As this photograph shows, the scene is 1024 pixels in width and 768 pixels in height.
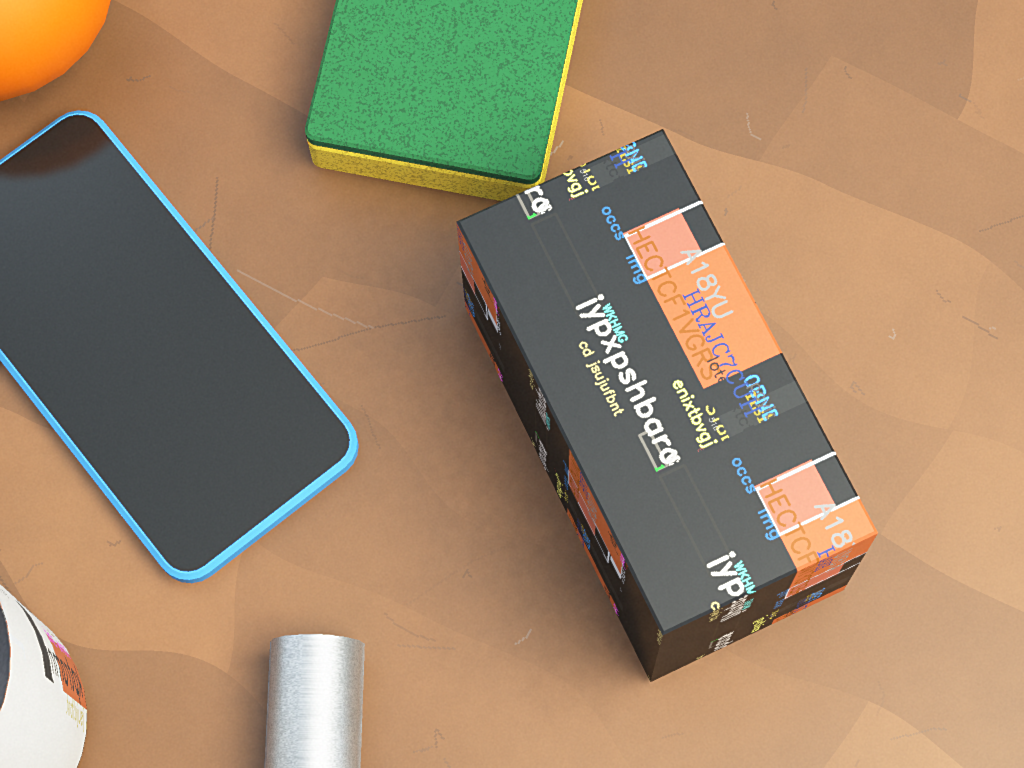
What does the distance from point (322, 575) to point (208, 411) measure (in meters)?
0.059

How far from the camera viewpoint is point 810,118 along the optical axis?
0.733 m

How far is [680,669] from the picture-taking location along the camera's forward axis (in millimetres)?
685

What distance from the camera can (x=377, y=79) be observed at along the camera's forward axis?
0.711 meters

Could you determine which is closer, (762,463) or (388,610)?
(762,463)

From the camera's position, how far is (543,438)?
67.1cm

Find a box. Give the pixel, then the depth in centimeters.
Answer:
(660, 404), 62.8 centimeters

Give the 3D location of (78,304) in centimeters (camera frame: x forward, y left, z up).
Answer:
(71.0, 13.0, 2.4)

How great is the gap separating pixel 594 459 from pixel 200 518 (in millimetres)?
132

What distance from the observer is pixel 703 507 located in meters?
0.620

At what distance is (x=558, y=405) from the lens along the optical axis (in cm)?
62.8

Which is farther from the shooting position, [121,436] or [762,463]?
[121,436]

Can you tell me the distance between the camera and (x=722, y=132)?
73.2cm

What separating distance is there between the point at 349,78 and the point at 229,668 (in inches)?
7.05

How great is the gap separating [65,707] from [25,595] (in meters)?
0.056

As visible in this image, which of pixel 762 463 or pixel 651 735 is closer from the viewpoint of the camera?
pixel 762 463

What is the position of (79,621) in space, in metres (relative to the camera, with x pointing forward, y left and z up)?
(0.691, 0.126, -0.069)

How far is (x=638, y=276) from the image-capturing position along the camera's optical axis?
0.638 m
